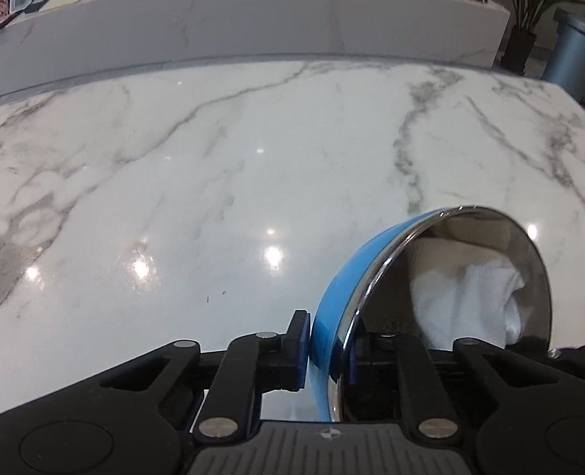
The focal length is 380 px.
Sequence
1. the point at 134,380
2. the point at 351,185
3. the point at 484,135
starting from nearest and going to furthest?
the point at 134,380
the point at 351,185
the point at 484,135

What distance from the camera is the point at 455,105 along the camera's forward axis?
0.41 metres

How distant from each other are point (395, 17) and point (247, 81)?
3.755 ft

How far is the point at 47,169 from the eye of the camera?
1.030ft

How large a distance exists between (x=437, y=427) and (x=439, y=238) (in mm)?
105

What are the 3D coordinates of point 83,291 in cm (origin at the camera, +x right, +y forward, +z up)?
(-15.1, 23.8, -3.9)

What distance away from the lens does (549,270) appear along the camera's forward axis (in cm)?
26.2

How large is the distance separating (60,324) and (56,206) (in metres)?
0.12

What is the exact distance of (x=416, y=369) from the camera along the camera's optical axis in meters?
0.08

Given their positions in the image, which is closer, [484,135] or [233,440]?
[233,440]

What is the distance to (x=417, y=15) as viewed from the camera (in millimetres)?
1224

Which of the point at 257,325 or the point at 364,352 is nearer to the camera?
the point at 364,352

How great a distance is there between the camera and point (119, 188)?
299 millimetres

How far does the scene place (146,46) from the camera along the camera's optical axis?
47.28 inches

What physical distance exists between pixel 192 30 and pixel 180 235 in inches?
48.22

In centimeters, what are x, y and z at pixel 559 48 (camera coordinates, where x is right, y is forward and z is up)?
(124.5, 127.2, 90.7)

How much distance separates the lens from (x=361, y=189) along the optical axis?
12.15 inches

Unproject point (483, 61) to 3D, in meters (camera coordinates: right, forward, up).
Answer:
(0.843, 1.389, 0.797)

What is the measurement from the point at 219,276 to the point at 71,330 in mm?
114

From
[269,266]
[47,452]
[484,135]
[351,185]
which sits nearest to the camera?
[47,452]

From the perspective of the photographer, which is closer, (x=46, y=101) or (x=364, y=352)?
(x=364, y=352)

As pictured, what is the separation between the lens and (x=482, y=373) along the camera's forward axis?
7.4 cm

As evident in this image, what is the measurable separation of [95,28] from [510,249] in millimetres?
1480
